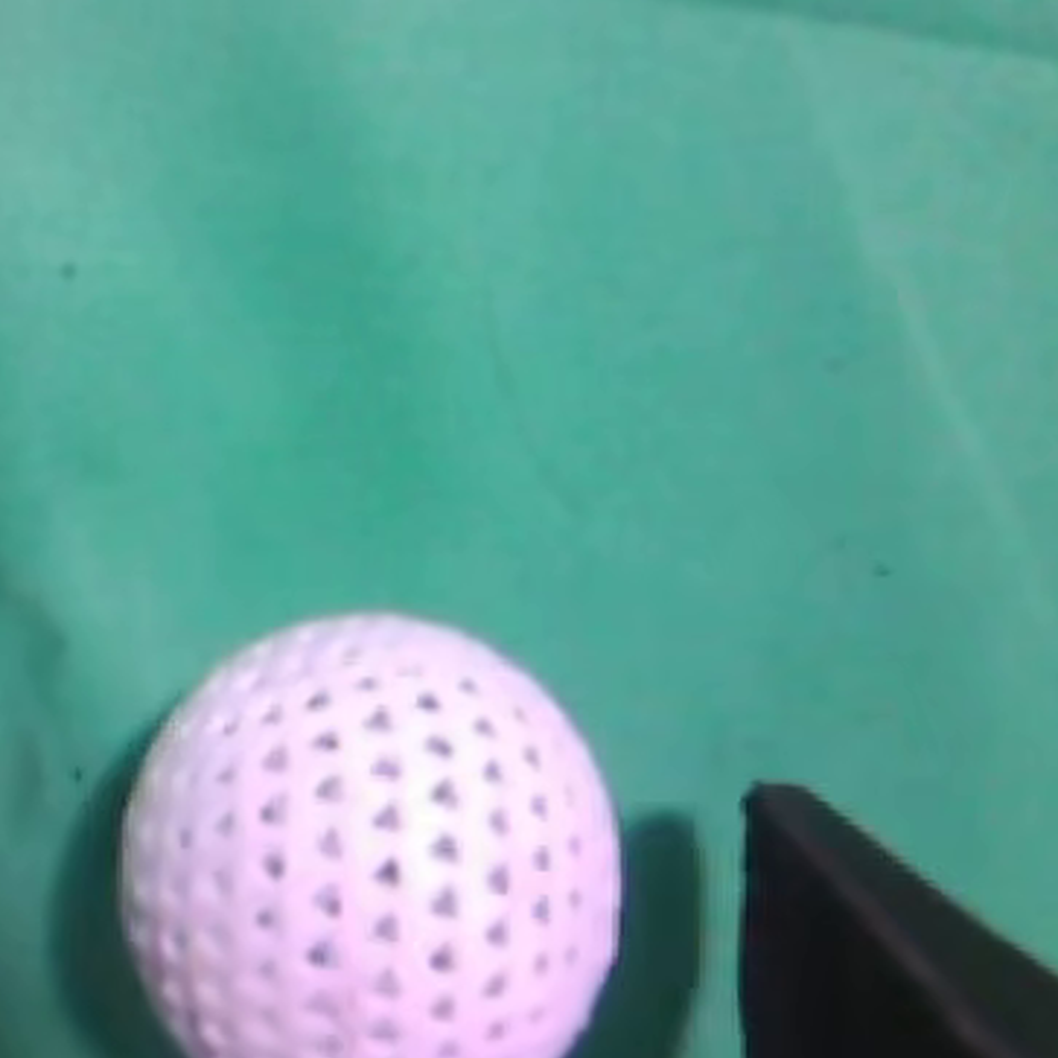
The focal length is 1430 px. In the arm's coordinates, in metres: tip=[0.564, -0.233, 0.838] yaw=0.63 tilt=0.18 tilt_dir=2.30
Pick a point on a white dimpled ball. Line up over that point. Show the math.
White dimpled ball: at (371, 875)
Going straight down, the gripper lands at: (313, 769)
Error right in the picture ≈ 0.004 m
Error up in the picture ≈ 0.002 m
Picture right, in the arm's axes = (cos(yaw), sin(yaw)) = (cos(0.63), sin(0.63)) = (0.808, 0.589)
Picture up, in the arm's axes = (-sin(yaw), cos(yaw)) = (-0.589, 0.808)
Move = error right × picture right + error up × picture up = 0.004 × (0.808, 0.589) + 0.002 × (-0.589, 0.808) = (0.002, 0.004) m
New position = tip + move = (0.564, -0.233) + (0.002, 0.004) = (0.566, -0.229) m
Distance to move = √(0.002² + 0.004²) = 0.004 m
Lined up to begin with (within 0.02 m)? 0.004 < 0.02, so yes
